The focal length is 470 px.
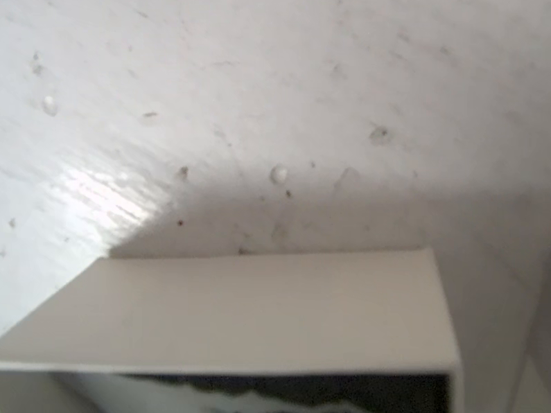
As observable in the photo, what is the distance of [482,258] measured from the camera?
3.57 inches

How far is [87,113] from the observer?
0.097 metres

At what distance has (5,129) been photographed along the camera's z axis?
102 millimetres

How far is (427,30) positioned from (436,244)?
0.039 meters

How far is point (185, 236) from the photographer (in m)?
0.102

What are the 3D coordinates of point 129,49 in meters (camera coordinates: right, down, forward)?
(-0.028, -0.029, 0.090)

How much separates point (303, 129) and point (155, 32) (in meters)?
0.033

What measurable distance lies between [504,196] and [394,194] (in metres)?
0.021

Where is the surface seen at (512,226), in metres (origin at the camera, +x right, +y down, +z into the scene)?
(0.046, 0.003, 0.087)

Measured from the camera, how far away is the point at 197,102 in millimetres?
91

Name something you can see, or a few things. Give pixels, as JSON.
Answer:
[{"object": "box", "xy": [231, 308]}]

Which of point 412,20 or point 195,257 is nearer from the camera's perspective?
point 412,20

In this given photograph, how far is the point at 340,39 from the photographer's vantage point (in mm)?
82

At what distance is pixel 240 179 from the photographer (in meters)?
0.095

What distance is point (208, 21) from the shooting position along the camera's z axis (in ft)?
0.281

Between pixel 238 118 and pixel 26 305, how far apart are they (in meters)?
0.066
